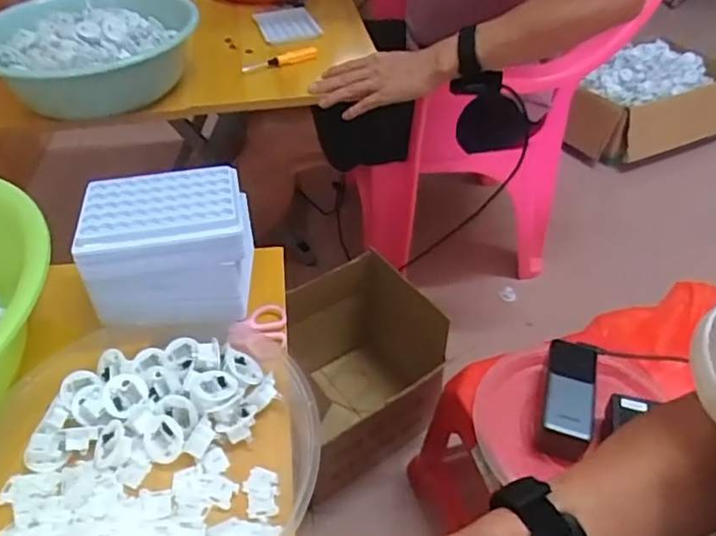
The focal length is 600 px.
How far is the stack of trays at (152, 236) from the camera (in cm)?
51.9
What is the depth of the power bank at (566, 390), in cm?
68.8
